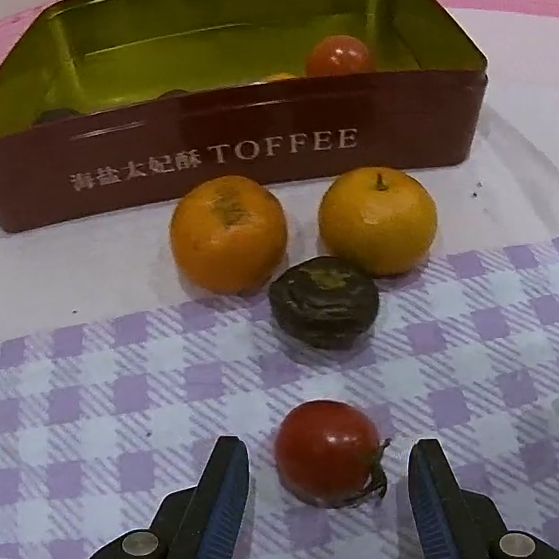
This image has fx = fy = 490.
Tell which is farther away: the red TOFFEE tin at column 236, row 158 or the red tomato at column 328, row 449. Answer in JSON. {"value": "red TOFFEE tin"}
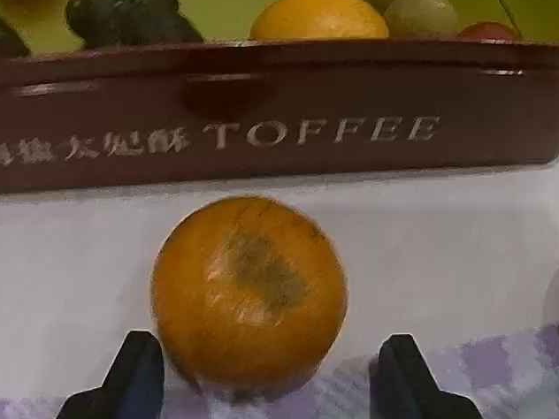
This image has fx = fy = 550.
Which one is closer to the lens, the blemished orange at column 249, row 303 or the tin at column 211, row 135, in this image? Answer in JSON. {"value": "blemished orange"}
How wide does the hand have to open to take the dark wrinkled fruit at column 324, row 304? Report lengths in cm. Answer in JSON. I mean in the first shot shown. {"value_cm": 3.2}
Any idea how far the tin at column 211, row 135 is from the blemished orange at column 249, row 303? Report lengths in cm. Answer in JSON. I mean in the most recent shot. {"value_cm": 4.9}
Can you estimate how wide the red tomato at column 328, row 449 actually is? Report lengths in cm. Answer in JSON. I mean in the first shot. {"value_cm": 3.0}
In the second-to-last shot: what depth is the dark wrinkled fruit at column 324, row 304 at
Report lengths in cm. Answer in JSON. {"value_cm": 14.8}
